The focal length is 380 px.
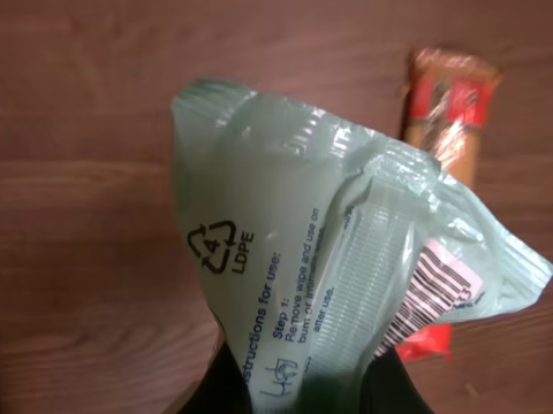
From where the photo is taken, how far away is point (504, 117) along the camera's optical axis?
15.63 inches

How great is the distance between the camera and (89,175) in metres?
0.347

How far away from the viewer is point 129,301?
365 mm

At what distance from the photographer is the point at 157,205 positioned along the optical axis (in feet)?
1.174

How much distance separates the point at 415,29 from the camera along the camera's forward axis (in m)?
0.373

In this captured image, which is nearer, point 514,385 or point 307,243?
point 307,243

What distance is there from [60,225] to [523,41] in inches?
20.00

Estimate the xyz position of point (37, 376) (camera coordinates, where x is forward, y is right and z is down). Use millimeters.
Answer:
(362, -224, 160)

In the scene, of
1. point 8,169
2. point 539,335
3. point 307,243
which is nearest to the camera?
point 307,243

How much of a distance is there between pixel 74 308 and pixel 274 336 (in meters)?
0.357

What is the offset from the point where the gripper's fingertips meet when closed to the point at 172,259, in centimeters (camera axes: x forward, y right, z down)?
(27.0, -10.4, 1.6)

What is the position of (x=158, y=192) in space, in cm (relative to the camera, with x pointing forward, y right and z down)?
(35.7, -11.0, -1.3)

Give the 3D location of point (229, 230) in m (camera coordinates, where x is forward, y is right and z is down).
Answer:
(0.069, -0.008, 0.004)

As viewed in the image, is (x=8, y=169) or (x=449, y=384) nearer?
(x=8, y=169)

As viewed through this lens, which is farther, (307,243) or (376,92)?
(376,92)

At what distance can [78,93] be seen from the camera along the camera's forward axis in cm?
33.8

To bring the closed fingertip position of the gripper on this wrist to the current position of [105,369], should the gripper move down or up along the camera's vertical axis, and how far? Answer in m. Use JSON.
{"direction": "down", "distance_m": 0.124}

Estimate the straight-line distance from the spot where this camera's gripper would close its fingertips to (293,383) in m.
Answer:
0.031

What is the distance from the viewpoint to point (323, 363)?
6.4 cm

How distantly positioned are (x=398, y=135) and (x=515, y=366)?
1.055 ft

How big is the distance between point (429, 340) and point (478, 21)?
339mm

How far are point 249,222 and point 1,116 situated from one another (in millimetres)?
360

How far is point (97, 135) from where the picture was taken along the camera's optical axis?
344 millimetres

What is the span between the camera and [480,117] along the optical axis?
35.8 centimetres

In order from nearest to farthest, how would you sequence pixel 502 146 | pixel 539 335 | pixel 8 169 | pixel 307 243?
pixel 307 243
pixel 8 169
pixel 502 146
pixel 539 335

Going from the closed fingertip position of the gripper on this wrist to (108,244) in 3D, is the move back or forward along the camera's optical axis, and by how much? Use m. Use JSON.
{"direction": "forward", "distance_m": 0.261}

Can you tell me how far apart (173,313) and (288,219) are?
1.109 feet
